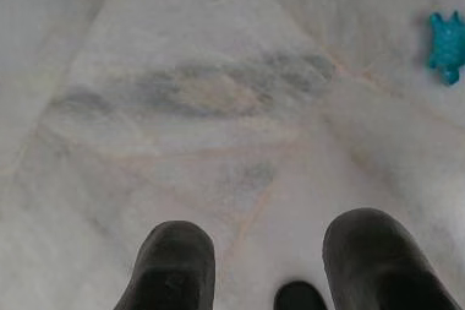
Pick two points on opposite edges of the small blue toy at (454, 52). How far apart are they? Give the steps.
Real size ≈ 9.0 cm
Edge pixels: (453, 84), (457, 12)
Size in pixels = √((457 − 453)² + (84 − 12)²) = 72 px
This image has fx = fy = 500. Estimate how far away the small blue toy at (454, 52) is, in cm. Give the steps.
Distance from the camera = focal length × real size ÷ size in pixels = 500 × 9.0 ÷ 72 = 62.5 cm
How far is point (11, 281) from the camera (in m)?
0.66
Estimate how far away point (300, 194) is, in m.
0.64
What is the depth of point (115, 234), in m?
0.66
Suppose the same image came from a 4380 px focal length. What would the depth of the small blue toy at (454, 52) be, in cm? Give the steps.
Distance from the camera = focal length × real size ÷ size in pixels = 4380 × 9.0 ÷ 72 = 547.5 cm
